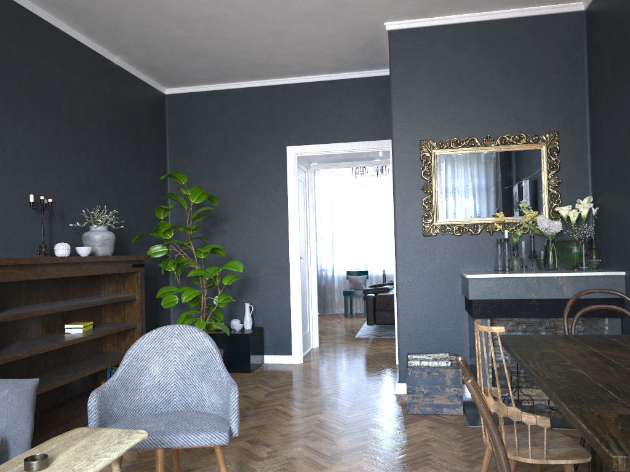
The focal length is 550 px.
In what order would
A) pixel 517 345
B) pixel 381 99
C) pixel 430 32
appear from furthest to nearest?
pixel 381 99 → pixel 430 32 → pixel 517 345

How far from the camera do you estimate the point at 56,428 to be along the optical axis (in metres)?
3.44

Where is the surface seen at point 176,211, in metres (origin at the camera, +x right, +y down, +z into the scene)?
(-1.52, -0.37, 5.99)

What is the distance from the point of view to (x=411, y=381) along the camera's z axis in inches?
150

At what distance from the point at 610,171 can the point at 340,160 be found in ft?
10.6

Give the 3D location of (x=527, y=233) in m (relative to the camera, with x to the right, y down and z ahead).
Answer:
(1.65, -0.09, 4.24)

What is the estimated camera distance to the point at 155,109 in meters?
5.79

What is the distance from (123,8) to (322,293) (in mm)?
6993

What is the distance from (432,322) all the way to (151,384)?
2450 millimetres

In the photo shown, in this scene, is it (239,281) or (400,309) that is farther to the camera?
(239,281)

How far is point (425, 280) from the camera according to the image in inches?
172

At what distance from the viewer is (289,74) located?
5.64 metres

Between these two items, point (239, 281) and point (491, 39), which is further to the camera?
point (239, 281)

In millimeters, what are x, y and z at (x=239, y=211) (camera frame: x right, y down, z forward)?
(-809, -354, 5856)

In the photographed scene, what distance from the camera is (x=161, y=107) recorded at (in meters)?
5.92

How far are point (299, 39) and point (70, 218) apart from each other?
2.42 metres

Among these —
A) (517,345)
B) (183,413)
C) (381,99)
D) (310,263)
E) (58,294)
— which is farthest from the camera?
(310,263)

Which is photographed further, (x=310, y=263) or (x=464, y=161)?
(x=310, y=263)

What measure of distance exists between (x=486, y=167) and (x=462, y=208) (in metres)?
0.37

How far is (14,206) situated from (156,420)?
2.10 m

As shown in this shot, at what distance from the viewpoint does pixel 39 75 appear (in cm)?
400

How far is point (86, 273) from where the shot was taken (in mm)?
3775

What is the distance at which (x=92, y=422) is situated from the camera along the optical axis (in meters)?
2.33
